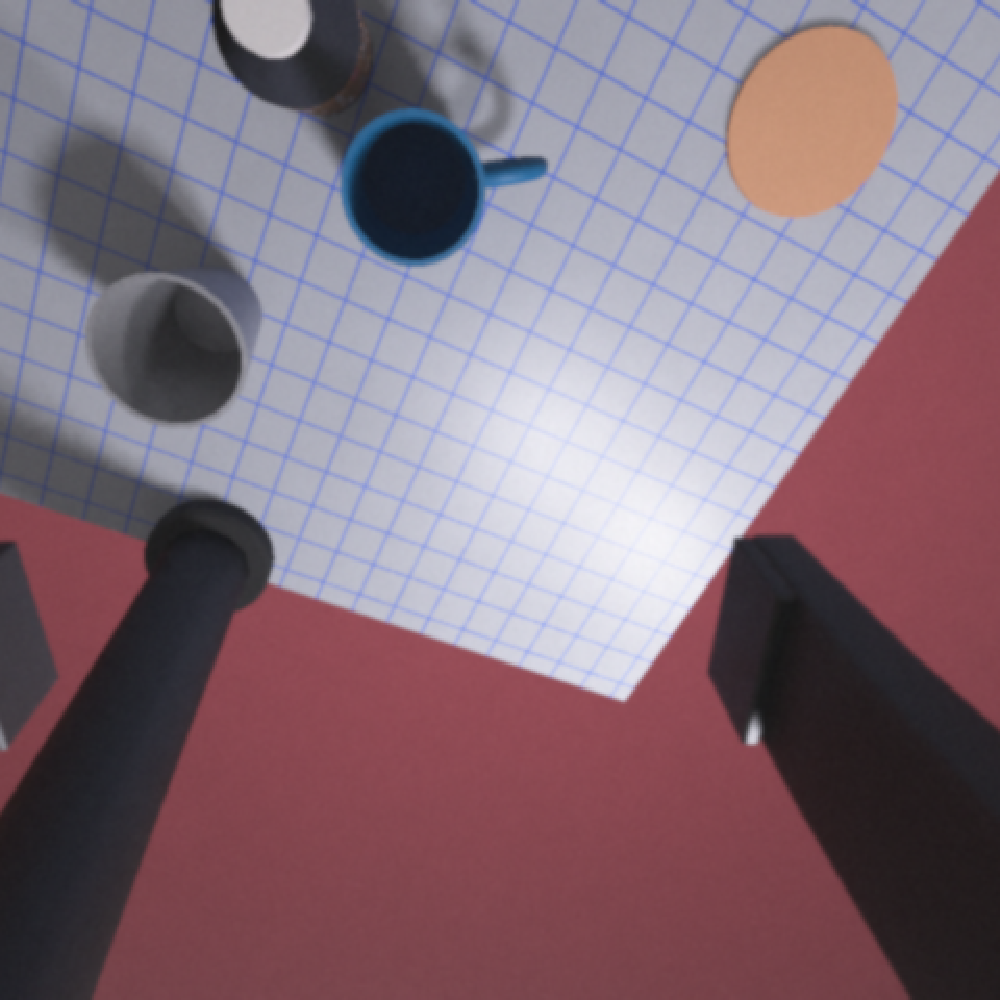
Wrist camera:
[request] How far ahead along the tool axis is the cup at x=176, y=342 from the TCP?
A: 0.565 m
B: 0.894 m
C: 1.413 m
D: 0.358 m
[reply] D
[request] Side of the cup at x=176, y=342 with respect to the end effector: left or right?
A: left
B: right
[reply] A
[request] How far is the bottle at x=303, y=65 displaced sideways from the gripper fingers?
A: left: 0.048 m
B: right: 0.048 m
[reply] A
